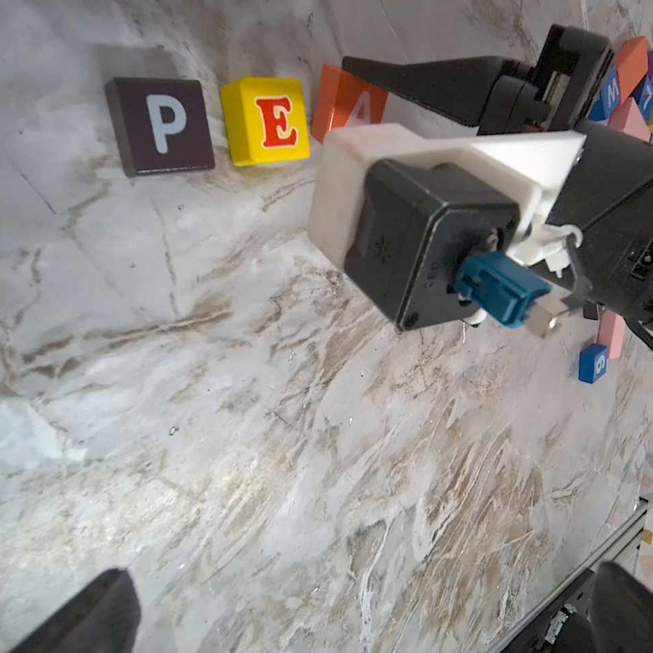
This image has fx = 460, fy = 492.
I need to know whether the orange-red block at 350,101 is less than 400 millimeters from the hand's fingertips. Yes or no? yes
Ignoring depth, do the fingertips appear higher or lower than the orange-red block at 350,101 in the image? lower
